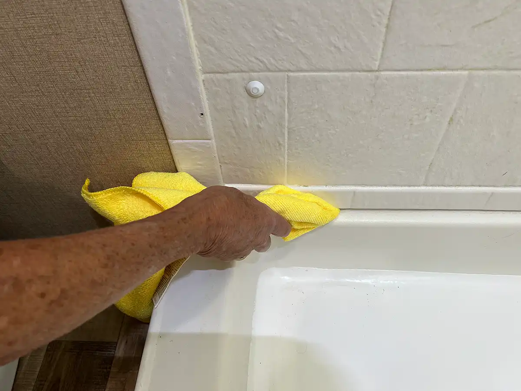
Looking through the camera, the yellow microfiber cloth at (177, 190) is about 54.7 cm away.
